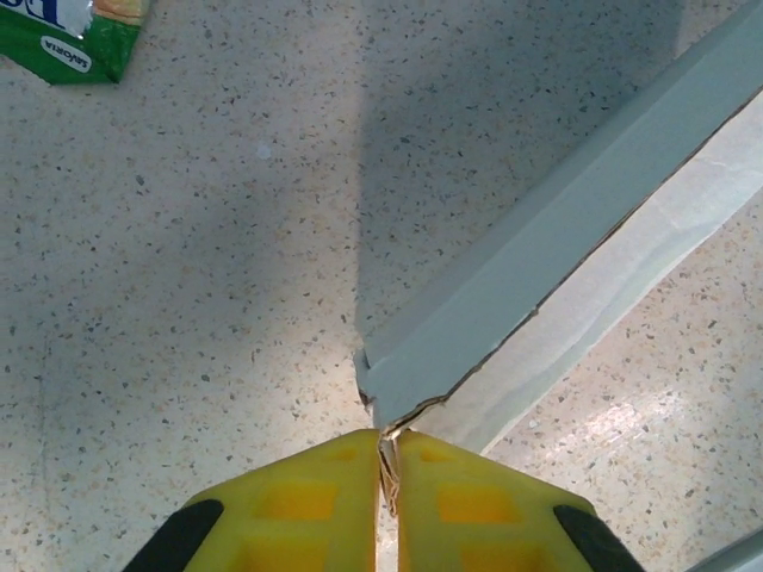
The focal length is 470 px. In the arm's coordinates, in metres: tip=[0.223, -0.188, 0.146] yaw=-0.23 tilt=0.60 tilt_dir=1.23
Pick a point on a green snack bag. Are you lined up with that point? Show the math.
Green snack bag: pixel (67, 41)
Spot straight below the gripper: (369, 388)
Offset right in the image ≈ -0.152 m
Offset up in the image ≈ 0.170 m
Image right, in the arm's axes = (cos(yaw), sin(yaw)) = (cos(-0.23), sin(-0.23)) = (0.974, -0.228)
Image up, in the arm's axes = (-sin(yaw), cos(yaw)) = (0.228, 0.974)
Move = offset right × image right + offset up × image up = -0.152 × (0.974, -0.228) + 0.170 × (0.228, 0.974) = (-0.109, 0.200) m
Goal = tip + move = (0.223, -0.188) + (-0.109, 0.200) = (0.114, 0.012) m
Distance to move = √((-0.109)² + 0.200²) = 0.228 m
Lined up (within 0.02 m)? 0.228 ≥ 0.02, so no
